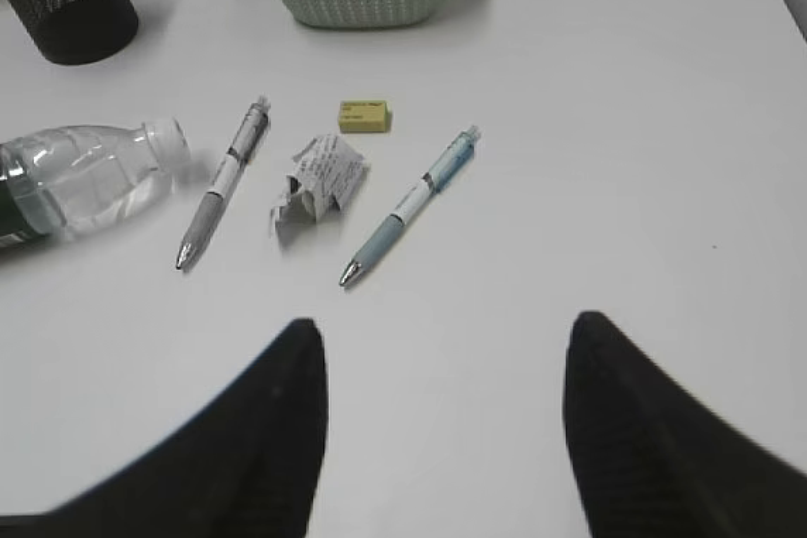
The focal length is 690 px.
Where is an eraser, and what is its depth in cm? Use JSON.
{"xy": [359, 116], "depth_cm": 46.7}
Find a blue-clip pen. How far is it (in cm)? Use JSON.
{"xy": [459, 151], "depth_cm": 44.6}
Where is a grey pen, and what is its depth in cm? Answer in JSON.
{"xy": [256, 123], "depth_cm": 47.2}
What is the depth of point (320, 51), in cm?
52.5
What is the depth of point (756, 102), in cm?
47.0
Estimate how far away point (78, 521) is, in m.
0.066
